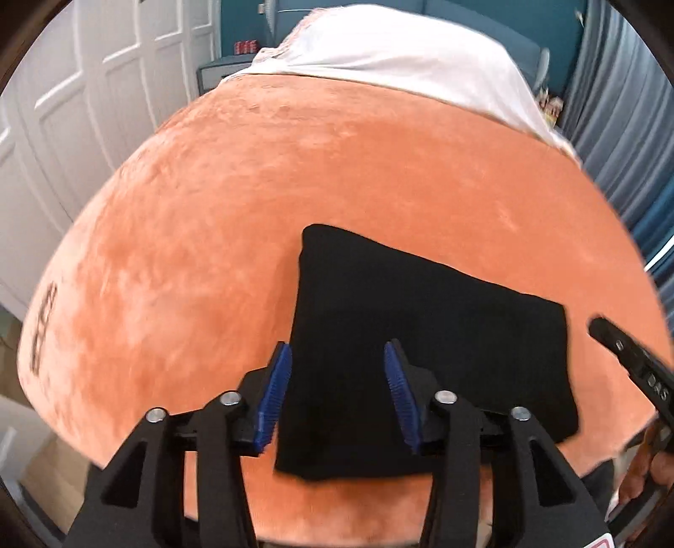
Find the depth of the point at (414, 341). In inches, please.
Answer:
8.7 inches
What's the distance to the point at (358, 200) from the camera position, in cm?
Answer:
35.6 centimetres
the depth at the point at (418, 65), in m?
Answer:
0.702 metres
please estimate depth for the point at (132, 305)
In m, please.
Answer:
0.230 metres
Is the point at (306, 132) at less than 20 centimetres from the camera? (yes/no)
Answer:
no
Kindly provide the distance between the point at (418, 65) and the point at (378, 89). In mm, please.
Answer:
231 millimetres
